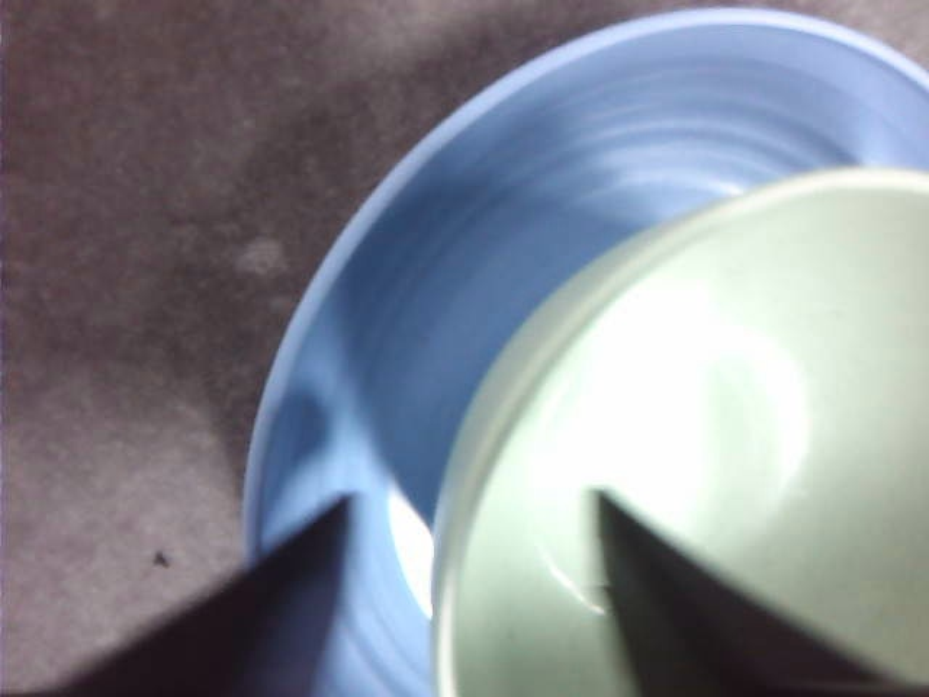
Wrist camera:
> Gripper pointing at the bowl at pixel 697,421 with under 3 cm of offset from its axis?
(A) No
(B) Yes
A
> Distance from the jaw tips to the bowl at pixel 697,421 along the approach axis?
(A) 8 cm
(B) 4 cm
(C) 2 cm
(D) 1 cm
B
> How far is the plate at pixel 437,278 from the tool's pointing line, up or down, in the wrist camera image?
(A) up by 4 cm
(B) down by 4 cm
A
> how far forward must the claw go to be level with the plate at pixel 437,278
(A) 3 cm
(B) 7 cm
A
